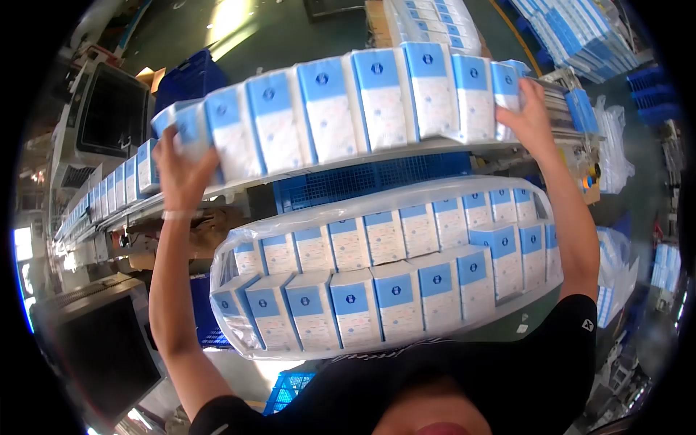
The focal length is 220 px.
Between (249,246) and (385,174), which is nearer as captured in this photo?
(249,246)

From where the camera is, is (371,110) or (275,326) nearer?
(371,110)

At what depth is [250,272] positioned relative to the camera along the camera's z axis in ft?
1.267

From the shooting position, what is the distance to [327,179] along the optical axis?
2.692ft

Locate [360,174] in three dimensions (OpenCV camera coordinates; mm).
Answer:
(17, -170, 825)

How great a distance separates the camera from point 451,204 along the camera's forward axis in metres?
0.393

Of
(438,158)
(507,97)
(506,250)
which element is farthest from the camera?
(438,158)

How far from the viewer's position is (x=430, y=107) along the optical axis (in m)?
0.229

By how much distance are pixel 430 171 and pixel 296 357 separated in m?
0.771

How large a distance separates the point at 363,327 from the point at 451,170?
2.374 ft

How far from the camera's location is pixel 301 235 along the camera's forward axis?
15.47 inches

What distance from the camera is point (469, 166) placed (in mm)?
822

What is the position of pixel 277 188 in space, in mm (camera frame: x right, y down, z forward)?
(-300, -120, 808)

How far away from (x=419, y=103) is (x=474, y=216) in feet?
0.852

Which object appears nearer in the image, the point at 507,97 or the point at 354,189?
the point at 507,97

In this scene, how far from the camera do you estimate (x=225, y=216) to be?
812 mm

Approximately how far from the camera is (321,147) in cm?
24.5

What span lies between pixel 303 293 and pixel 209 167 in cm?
21.8

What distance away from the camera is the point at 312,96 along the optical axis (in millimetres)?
214

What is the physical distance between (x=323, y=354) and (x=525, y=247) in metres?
0.379

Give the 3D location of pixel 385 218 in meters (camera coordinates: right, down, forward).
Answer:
(0.052, -0.002, 0.394)

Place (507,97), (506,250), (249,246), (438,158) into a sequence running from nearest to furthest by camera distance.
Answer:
1. (507,97)
2. (506,250)
3. (249,246)
4. (438,158)

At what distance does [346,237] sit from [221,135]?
26.4 centimetres
